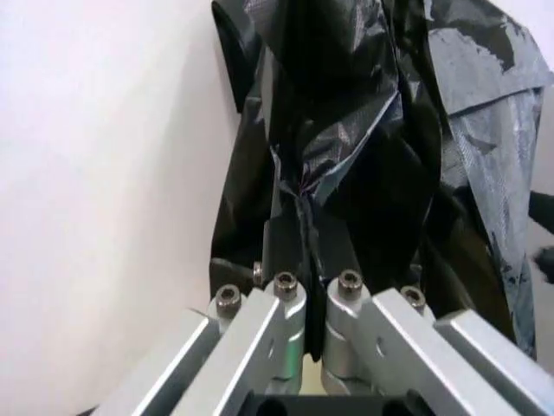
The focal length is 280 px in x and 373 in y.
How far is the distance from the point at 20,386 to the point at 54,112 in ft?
1.019

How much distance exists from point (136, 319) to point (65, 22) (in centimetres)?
29.4

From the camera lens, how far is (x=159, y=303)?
407 millimetres

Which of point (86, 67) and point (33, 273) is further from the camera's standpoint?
point (33, 273)

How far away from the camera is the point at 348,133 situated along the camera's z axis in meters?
0.127

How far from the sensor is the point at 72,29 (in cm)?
23.4

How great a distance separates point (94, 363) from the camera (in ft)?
1.346

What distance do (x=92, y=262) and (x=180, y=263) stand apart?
105 millimetres

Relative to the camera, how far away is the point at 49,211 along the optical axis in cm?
29.1

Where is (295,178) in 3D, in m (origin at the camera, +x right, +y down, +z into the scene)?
(0.009, -0.012, 0.134)

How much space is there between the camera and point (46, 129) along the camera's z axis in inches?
10.17

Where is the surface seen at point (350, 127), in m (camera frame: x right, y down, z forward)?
(0.034, -0.029, 0.128)

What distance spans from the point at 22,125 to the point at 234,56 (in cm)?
19.9

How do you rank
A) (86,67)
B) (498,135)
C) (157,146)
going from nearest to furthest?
(498,135) < (86,67) < (157,146)

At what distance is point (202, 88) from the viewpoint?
298 millimetres

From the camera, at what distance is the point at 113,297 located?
37.1cm

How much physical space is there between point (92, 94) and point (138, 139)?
5.2 centimetres

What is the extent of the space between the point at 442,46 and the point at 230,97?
0.693 feet

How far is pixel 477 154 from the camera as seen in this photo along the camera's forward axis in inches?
6.35

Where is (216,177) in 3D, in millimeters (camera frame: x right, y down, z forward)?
(-75, -32, 352)

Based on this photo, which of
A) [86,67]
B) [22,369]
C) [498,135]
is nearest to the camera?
[498,135]

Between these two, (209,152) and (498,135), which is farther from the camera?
(209,152)

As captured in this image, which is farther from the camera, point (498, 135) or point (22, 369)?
point (22, 369)
